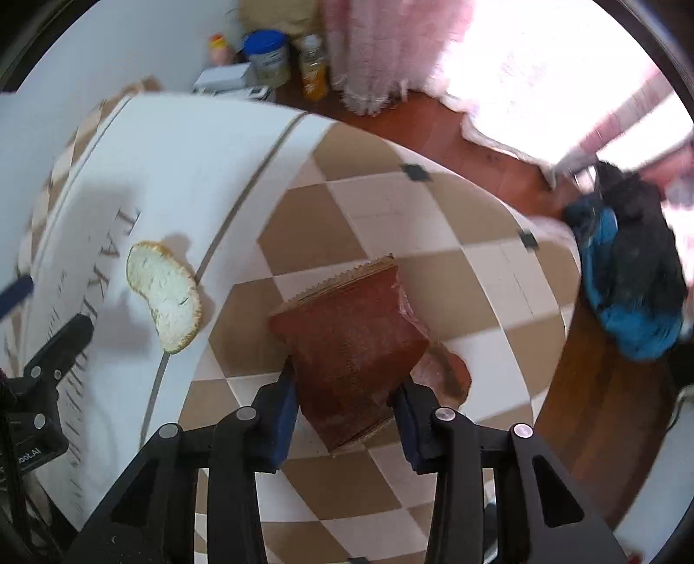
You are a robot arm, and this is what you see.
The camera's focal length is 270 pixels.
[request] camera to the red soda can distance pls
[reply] not in view
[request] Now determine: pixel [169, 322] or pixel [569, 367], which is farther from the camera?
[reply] pixel [569, 367]
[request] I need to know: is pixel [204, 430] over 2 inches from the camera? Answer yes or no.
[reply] yes
